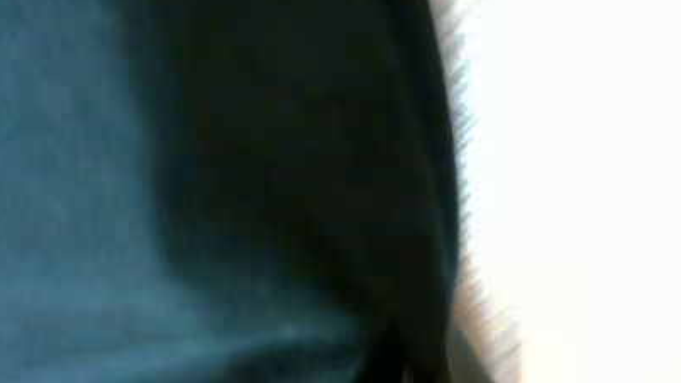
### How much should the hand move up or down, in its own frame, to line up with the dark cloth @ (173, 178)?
Should be 25 millimeters up.

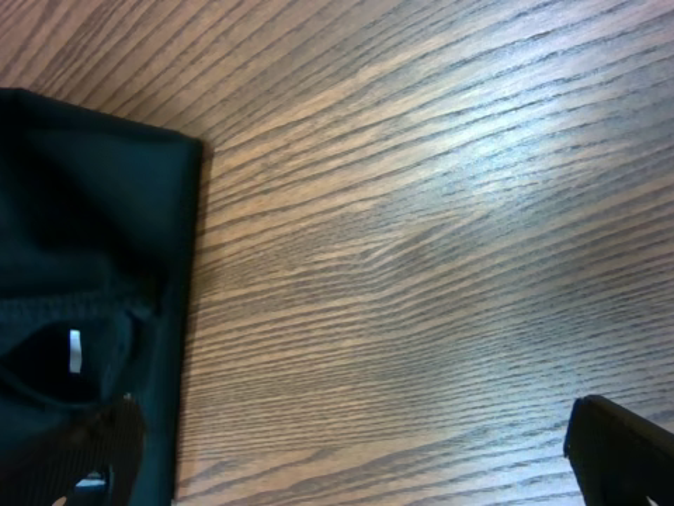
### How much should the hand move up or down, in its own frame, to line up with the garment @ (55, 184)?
Should be 7 millimeters up.

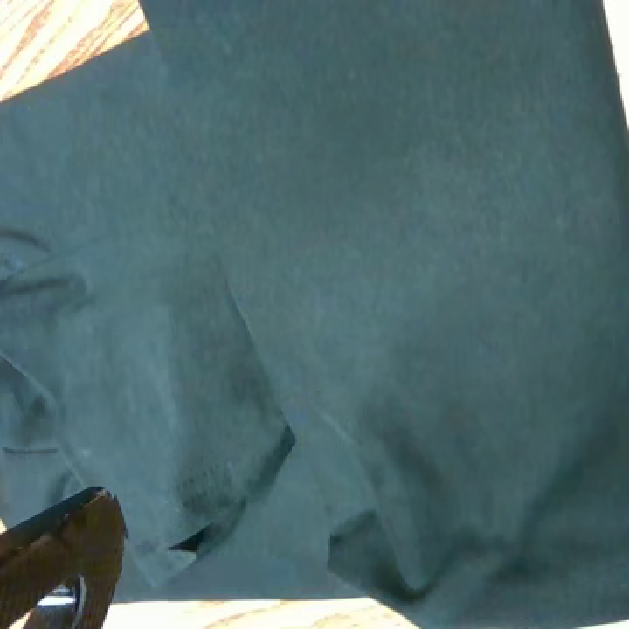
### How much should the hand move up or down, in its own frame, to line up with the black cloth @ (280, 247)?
Should be 1 millimeter up.

